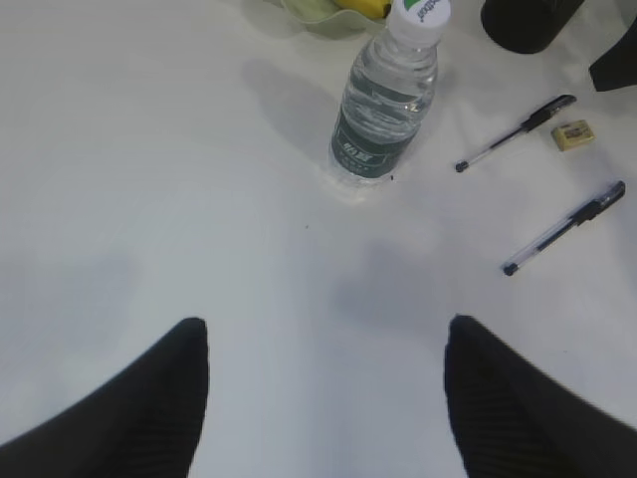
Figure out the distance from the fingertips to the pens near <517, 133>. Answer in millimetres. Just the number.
399
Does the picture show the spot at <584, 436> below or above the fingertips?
below
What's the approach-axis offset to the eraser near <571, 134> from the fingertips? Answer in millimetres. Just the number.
355
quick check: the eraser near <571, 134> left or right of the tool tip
right
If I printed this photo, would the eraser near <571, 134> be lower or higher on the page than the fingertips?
higher
